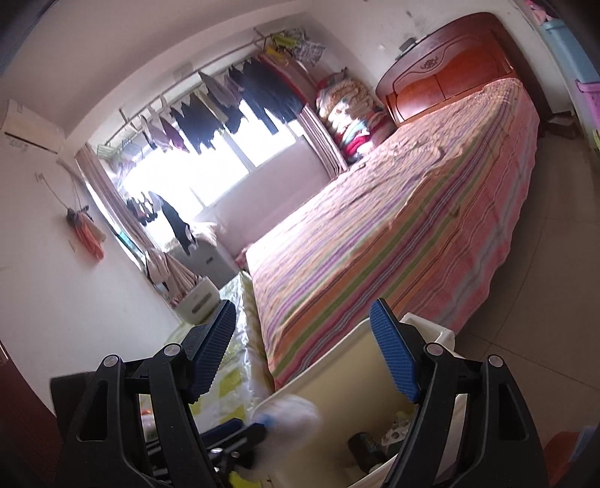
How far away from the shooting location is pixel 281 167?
2.893 m

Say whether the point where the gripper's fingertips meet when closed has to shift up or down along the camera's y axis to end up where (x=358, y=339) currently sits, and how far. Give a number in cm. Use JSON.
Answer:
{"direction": "down", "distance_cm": 7.8}

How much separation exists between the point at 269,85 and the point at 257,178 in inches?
47.11

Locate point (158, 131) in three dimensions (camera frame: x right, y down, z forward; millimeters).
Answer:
(-1468, -1173, 1820)

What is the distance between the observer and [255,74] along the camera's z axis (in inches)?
81.70

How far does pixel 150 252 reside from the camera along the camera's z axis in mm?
1673

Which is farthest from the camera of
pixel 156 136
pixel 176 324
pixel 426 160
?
pixel 156 136

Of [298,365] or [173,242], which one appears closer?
[298,365]

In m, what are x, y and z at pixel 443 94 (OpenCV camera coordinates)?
(1.182, -1.266, 1.336)

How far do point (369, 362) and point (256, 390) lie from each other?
0.176m

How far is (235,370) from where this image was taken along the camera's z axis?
0.374m

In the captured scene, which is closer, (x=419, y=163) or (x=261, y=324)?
(x=261, y=324)

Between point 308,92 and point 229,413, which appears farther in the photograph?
point 308,92

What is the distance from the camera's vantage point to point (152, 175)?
2.387 meters

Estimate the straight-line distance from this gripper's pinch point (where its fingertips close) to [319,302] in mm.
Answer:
284

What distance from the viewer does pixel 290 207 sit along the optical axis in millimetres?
2954

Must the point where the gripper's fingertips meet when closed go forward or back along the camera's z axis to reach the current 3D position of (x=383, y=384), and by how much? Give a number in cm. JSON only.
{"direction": "forward", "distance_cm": 12.4}

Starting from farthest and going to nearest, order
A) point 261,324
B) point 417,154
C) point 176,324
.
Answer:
point 176,324 > point 417,154 > point 261,324

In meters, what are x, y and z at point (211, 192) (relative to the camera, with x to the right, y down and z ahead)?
(-1.134, -0.670, 2.700)

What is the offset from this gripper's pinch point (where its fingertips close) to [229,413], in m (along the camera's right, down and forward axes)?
(-0.109, 0.214, 0.138)

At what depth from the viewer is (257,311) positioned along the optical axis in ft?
2.290

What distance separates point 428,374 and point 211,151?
118.38 inches

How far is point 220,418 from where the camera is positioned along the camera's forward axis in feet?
0.873

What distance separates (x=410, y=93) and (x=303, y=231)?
188.2 cm

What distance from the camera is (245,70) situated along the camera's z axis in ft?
6.716

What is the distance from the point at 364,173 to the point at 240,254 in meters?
1.998

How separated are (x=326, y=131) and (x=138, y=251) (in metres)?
2.512
